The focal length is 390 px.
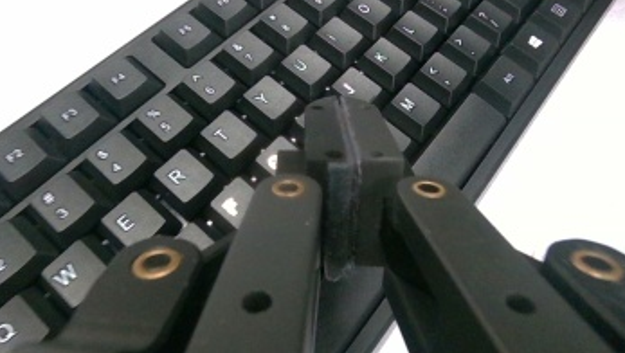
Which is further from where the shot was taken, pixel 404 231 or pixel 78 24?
pixel 78 24

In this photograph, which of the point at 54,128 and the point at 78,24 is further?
the point at 78,24

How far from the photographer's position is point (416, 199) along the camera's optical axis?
0.076m

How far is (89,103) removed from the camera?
0.405 ft

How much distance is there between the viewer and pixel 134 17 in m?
0.166

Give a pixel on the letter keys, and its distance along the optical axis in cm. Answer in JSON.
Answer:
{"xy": [226, 135], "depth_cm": 12.2}

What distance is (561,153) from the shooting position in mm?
155

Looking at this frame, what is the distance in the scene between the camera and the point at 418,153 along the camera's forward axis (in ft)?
0.432

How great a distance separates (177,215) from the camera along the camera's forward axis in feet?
0.377

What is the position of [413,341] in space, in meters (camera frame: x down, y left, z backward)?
(0.031, -0.019, -0.075)

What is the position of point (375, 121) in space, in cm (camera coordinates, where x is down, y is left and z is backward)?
(-1.4, -1.6, -9.8)

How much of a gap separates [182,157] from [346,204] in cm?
5.8

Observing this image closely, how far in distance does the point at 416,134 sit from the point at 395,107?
12 mm

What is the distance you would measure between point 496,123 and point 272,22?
8.8 centimetres

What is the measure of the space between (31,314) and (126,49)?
0.290ft

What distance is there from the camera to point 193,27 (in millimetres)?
138

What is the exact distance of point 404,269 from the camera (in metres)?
0.079
